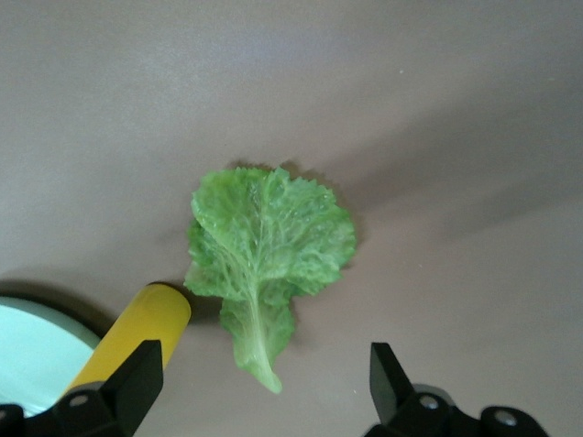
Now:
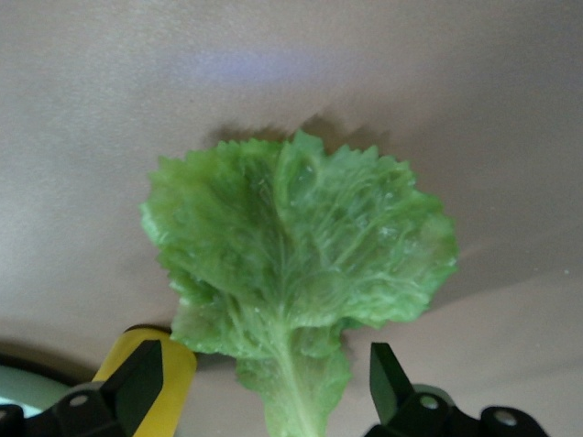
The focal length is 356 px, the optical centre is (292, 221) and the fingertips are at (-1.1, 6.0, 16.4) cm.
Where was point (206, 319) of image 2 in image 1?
[207, 276]
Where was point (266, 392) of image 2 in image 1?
[238, 329]
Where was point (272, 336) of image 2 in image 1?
[248, 285]
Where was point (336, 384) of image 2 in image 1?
[284, 332]
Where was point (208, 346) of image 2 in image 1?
[207, 291]
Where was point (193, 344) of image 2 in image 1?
[197, 289]
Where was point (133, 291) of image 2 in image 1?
[159, 256]
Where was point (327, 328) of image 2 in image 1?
[282, 289]
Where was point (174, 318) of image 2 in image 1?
[186, 273]
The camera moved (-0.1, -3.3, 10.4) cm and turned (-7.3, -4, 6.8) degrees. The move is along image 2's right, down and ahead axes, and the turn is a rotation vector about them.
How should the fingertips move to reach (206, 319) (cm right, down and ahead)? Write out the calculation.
Match in image 1: (207, 276)
Lens distortion: small
Without the rotation = (207, 276) rotated by (7.3, 4, -6.8) degrees = (238, 238)
Shift in y = 238 − 319 = -81 px
Pixels from centre = 238 − 221 = 17 px
Depth = (focal length × move down − pixels from centre × move ahead) / shift = (356 × (-3.3) − 17 × 10.4) / (-81) = (-1174.8 − 176.8) / (-81) = -1351.6 / (-81) = 16.7 cm
Right of the camera = (x − centre x) × depth / focal length = (206 − 292) × 16.7 / 356 = -4.0 cm
Down from the camera = (y − centre y) × depth / focal length = (319 − 221) × 16.7 / 356 = 4.6 cm
From the fingertips = (right, down, depth) − fingertips = (-4.0, 4.6, 16.7) − (-1.1, 6.0, 16.4) = (-2.9, -1.4, 0.3) cm
Between the fingers? maybe
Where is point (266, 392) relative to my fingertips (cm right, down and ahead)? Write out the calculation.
Match in image 1: (238, 329)
Lens distortion: small
Without the rotation = (238, 329) rotated by (7.3, 4, -6.8) degrees = (274, 285)
Shift in y = 285 − 392 = -107 px
Pixels from centre = 285 − 221 = 64 px
Depth = (focal length × move down − pixels from centre × move ahead) / shift = (356 × (-3.3) − 64 × 10.4) / (-107) = (-1174.8 − 665.6) / (-107) = -1840.4 / (-107) = 17.2 cm
Right of the camera = (x − centre x) × depth / focal length = (266 − 292) × 17.2 / 356 = -1.3 cm
Down from the camera = (y − centre y) × depth / focal length = (392 − 221) × 17.2 / 356 = 8.3 cm
From the fingertips = (right, down, depth) − fingertips = (-1.3, 8.3, 17.2) − (-1.1, 6.0, 16.4) = (-0.2, 2.3, 0.8) cm
Between the fingers? no
